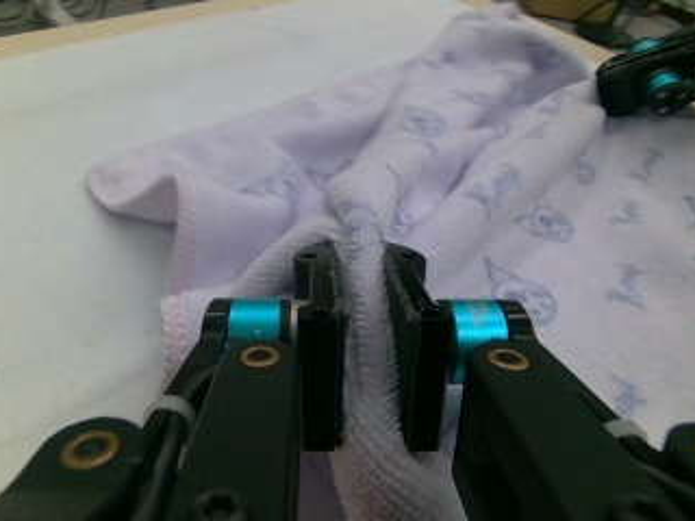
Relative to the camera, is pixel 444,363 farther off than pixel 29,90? No.
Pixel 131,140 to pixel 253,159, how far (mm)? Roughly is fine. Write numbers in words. Seventy-six millimetres.
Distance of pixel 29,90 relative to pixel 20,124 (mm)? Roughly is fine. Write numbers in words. Thirty-five millimetres.
